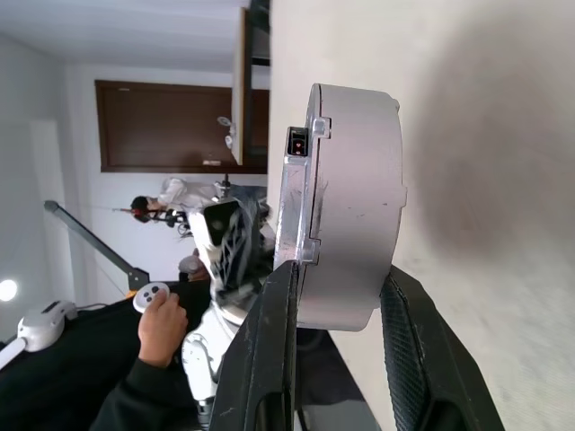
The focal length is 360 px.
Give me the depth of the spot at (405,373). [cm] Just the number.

7

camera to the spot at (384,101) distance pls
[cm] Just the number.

10

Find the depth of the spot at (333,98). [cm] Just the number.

10

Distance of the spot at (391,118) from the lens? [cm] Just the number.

10

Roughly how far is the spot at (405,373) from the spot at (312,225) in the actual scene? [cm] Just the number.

4

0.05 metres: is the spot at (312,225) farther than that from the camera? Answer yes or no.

yes

